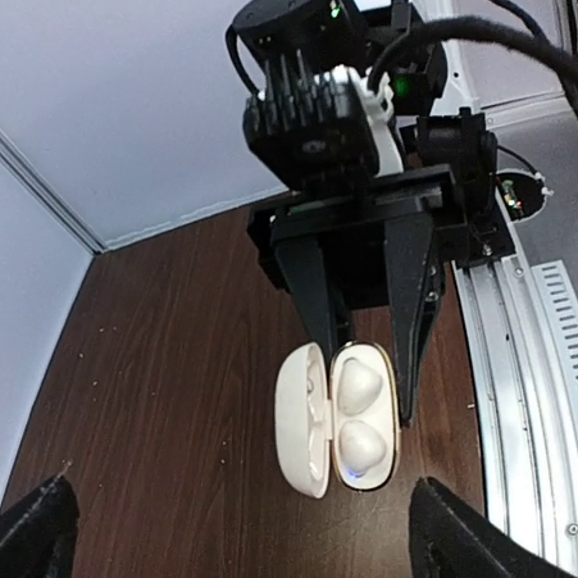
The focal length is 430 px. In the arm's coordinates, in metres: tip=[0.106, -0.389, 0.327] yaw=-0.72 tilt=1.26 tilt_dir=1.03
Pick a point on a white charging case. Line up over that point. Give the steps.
White charging case: at (347, 427)
Going straight down, the gripper lands: below the picture
Error right in the picture ≈ 0.019 m
Error up in the picture ≈ 0.035 m
Picture right, in the arm's axes = (cos(yaw), sin(yaw)) = (cos(-0.72), sin(-0.72)) = (0.752, -0.659)
Picture up, in the arm's axes = (-sin(yaw), cos(yaw)) = (0.659, 0.752)
Move = error right × picture right + error up × picture up = 0.019 × (0.752, -0.659) + 0.035 × (0.659, 0.752) = (0.037, 0.014) m
New position = tip + move = (0.106, -0.389) + (0.037, 0.014) = (0.143, -0.375) m
Length of the move = √(0.037² + 0.014²) = 0.040 m
Lined up already (within 0.02 m)? 0.040 ≥ 0.02, so no
